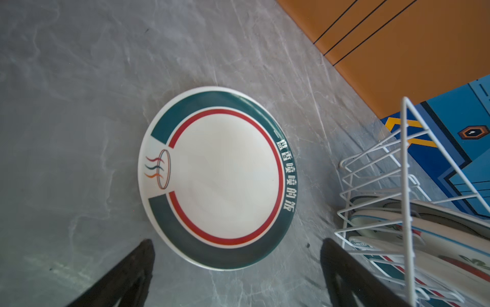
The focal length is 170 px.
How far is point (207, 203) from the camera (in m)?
0.18
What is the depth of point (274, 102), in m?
0.27
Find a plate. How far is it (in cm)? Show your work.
Pixel: (218, 182)
Edges: (139, 190), (295, 166)
Span in pixels = √((295 - 139)² + (190 - 166)²) = 158 px
Actual span ≈ 17.6 cm
Depth = focal length × actual span / span in pixels = 170 × 17.6 / 158 = 18.9 cm
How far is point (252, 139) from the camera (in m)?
0.22
